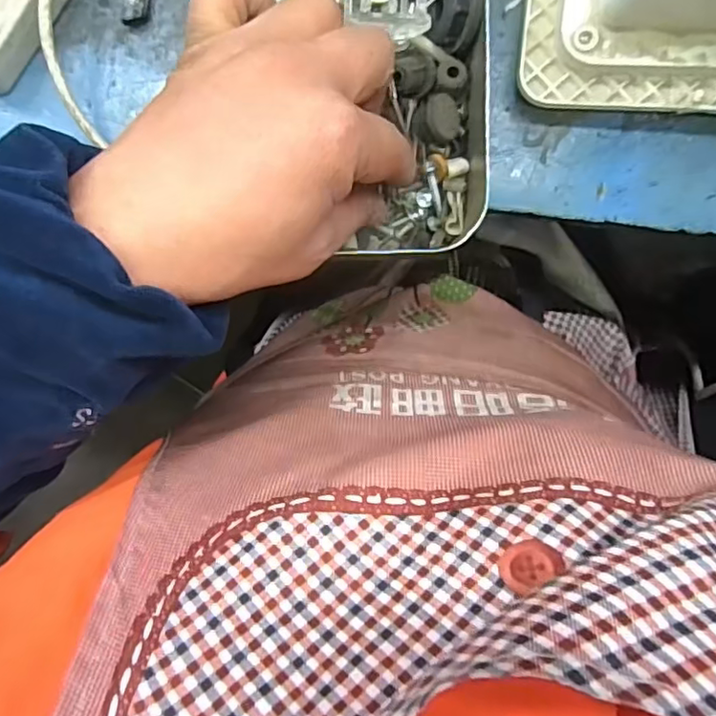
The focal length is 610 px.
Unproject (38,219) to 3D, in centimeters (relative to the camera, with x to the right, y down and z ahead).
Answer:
(-10.0, -4.4, 17.6)

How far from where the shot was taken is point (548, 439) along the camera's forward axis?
0.22 metres

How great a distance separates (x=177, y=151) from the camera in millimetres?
196

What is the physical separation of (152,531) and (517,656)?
132 mm

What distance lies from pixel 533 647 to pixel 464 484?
8.6cm

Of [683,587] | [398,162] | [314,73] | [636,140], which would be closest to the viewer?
[683,587]

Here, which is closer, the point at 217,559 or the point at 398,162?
the point at 217,559

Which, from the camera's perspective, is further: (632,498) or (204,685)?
(632,498)

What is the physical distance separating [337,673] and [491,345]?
0.650 ft

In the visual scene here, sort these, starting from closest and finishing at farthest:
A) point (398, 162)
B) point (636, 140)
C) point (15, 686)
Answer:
point (15, 686) → point (398, 162) → point (636, 140)

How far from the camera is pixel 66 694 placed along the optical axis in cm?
15.8

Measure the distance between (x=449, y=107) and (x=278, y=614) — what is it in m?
0.22

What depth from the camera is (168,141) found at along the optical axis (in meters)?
0.20

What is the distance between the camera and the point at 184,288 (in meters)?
0.21

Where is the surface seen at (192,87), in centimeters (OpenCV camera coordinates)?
(-6.0, -9.7, 20.5)

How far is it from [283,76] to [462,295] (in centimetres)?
18.9

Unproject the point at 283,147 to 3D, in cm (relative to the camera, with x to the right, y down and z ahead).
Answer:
(-2.6, -7.1, 19.8)

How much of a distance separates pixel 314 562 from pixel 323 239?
0.12 m

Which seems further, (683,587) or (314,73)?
(314,73)

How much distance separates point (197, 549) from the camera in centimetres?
19.7

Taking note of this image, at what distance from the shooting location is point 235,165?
19.7 cm

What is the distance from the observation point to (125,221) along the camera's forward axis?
19.5 centimetres

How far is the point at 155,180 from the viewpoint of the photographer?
0.641 feet
